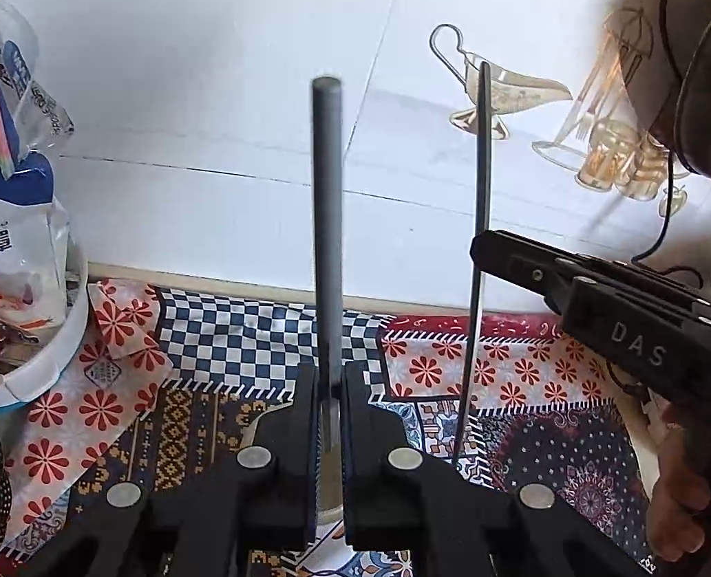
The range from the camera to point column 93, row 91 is 25.0 cm.
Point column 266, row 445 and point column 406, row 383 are 37.2 cm apart.
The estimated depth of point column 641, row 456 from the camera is 45.2 cm.
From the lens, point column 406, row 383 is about 44.5 cm away.
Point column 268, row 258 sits 40.0 cm from the camera.
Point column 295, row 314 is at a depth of 44.1 cm.
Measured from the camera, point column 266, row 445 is 8.7 cm away.
